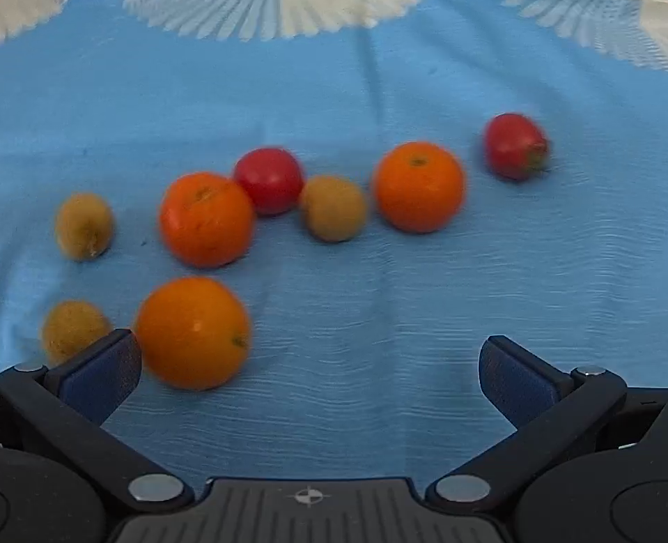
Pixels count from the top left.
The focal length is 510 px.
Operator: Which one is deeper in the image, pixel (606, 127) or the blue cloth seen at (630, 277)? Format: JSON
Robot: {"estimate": "pixel (606, 127)"}
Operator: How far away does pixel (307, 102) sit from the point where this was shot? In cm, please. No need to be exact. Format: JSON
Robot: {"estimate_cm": 26}
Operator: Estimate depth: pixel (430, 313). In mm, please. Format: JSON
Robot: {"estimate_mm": 190}
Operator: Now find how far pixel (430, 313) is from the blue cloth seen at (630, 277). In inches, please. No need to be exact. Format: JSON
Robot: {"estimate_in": 4}
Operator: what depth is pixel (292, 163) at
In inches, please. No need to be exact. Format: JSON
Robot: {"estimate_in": 8}
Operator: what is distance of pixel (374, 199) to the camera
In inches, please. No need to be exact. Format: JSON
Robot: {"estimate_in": 8}
